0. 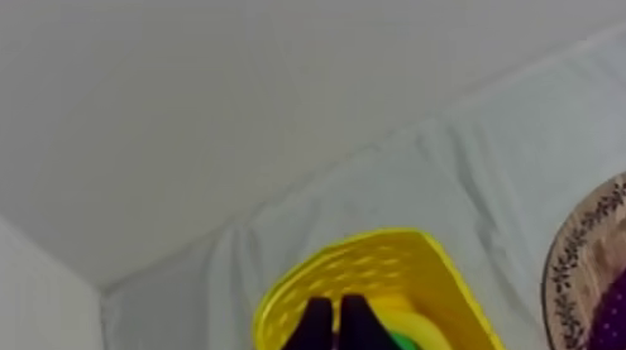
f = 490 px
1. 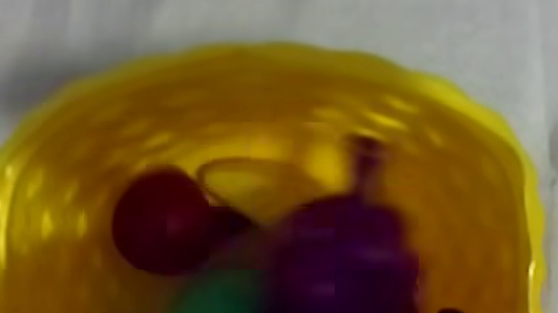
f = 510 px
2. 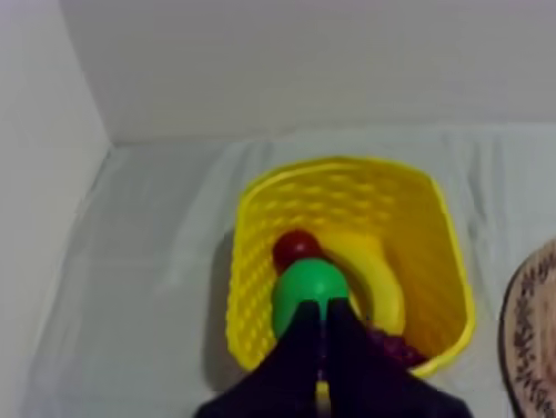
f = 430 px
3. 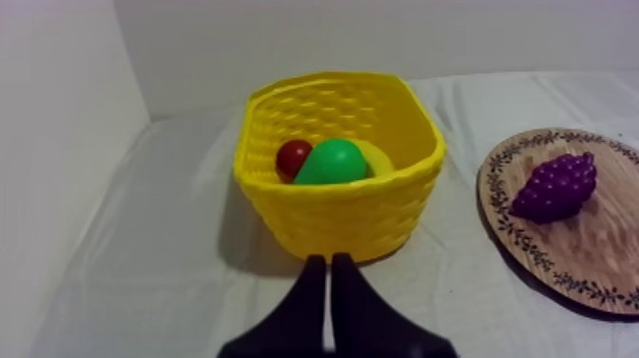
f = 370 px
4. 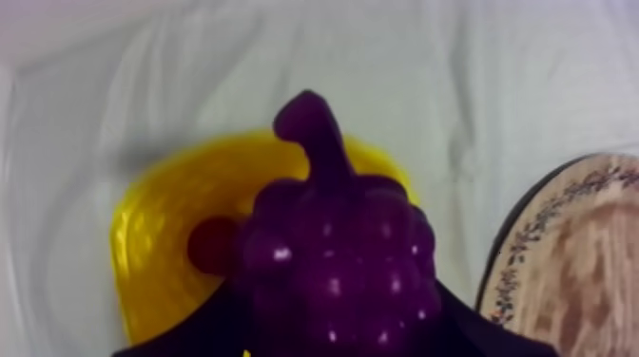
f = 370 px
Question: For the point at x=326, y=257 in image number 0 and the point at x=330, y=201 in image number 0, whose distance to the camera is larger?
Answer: point at x=330, y=201 in image number 0

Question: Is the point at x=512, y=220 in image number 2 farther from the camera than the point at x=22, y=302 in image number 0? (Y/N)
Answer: N

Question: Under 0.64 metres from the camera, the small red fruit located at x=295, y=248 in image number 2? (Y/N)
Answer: Y

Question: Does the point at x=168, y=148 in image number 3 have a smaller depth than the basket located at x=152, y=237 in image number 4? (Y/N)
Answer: N

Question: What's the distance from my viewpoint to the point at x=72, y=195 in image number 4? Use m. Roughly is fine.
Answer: 0.35

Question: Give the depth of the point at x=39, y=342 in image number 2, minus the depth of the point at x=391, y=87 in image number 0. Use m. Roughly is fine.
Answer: -0.18

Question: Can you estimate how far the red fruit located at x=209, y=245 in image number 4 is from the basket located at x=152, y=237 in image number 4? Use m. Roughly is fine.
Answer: 0.05

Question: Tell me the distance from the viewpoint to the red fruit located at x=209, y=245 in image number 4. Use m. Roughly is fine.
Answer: 0.28

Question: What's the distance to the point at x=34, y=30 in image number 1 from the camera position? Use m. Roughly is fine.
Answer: 0.29

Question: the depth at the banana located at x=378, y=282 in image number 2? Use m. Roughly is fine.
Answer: 0.41

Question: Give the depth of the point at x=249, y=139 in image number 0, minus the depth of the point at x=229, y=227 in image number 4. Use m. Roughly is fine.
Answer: 0.34

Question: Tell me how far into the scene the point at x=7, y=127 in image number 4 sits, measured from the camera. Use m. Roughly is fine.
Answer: 0.37

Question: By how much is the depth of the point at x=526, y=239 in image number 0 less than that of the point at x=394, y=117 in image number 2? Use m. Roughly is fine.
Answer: 0.12

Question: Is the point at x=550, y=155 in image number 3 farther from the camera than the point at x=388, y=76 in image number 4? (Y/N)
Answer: Y

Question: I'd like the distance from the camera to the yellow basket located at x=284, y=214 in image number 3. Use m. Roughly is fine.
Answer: 0.30

